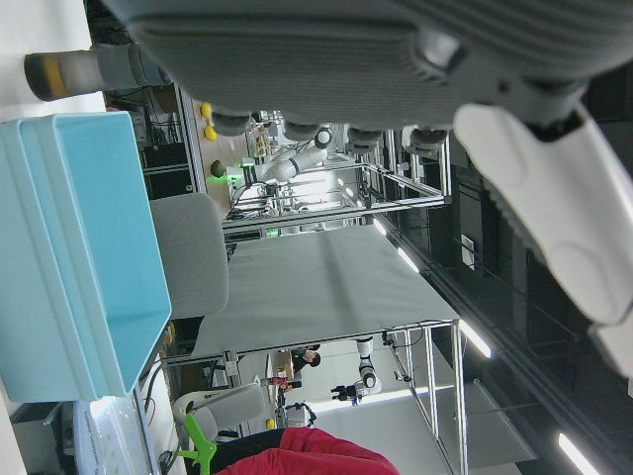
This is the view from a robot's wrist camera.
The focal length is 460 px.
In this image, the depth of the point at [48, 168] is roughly 17.6 inches.
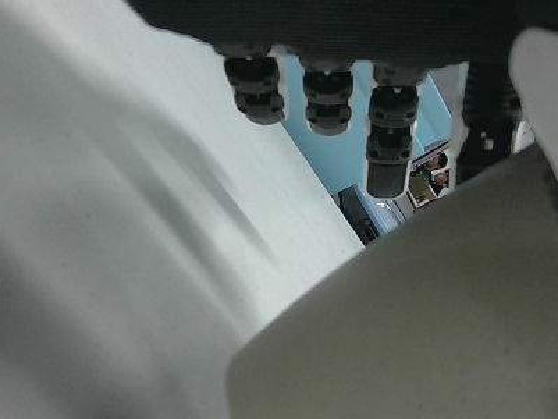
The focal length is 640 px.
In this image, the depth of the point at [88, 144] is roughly 7.6 inches.
